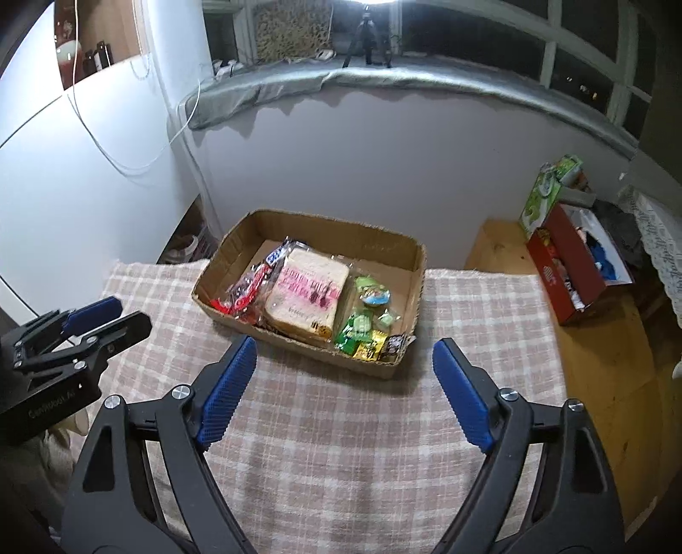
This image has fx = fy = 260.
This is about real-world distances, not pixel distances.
Q1. Based on this photo, what's the distance between point (377, 299) and point (279, 269)? A rough figure will do.
A1. ~12 cm

Q2. Estimate the distance from the camera to point (527, 171). A rough figure will do.
A2. ~61 cm

Q3. Tell me which of point (327, 409) and point (377, 299) sits nearer to the lens.
A3. Point (327, 409)

Q4. point (515, 265) further than 87 cm from cam
A4. Nope

